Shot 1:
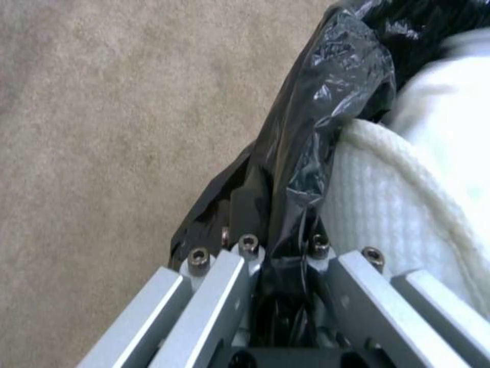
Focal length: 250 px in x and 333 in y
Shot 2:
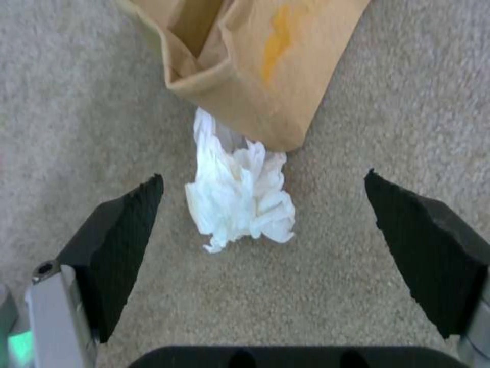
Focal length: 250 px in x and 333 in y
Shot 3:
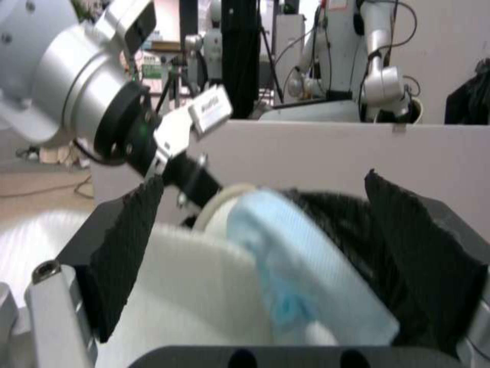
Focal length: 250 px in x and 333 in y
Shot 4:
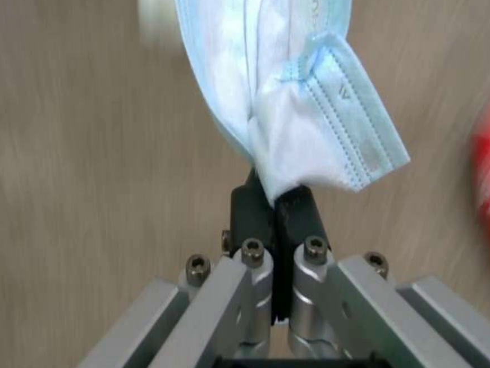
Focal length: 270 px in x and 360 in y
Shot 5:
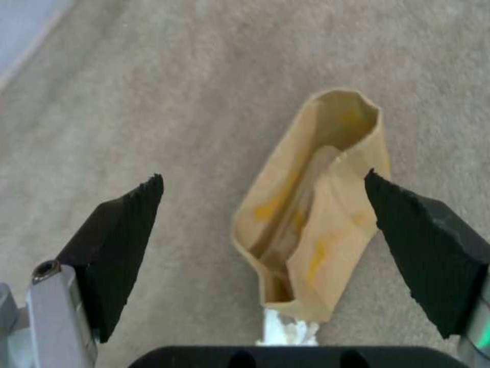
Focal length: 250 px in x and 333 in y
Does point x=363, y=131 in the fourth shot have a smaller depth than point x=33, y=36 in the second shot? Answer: yes
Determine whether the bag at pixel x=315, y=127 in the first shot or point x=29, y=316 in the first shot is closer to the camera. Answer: the bag at pixel x=315, y=127 in the first shot
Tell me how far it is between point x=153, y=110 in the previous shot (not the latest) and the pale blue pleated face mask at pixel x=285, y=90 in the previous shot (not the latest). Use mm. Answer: 121 mm
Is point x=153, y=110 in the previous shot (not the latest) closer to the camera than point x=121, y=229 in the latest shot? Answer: no
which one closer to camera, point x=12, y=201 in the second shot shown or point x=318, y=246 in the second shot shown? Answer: point x=318, y=246 in the second shot shown
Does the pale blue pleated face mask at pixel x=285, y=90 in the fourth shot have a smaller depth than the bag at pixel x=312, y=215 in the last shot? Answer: yes
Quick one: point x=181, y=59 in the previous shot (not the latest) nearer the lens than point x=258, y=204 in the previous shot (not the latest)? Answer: no
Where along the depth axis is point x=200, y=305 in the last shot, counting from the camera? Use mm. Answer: 289 mm
